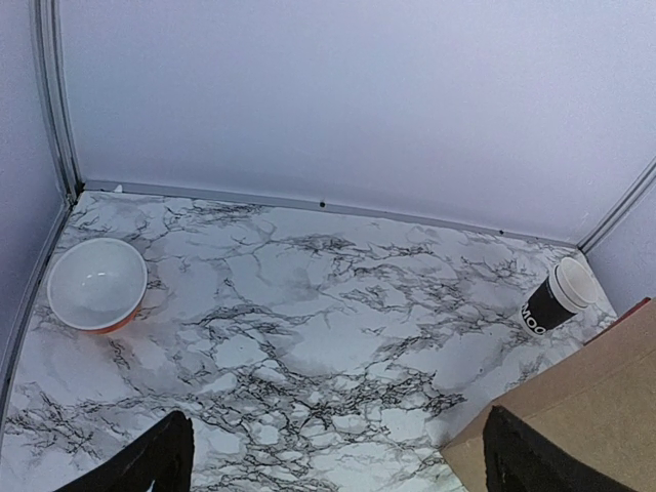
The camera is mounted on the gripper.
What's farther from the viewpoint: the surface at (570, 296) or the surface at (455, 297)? the surface at (455, 297)
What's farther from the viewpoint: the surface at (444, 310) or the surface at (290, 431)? the surface at (444, 310)
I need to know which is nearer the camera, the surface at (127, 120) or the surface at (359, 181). the surface at (127, 120)
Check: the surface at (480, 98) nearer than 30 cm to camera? nope
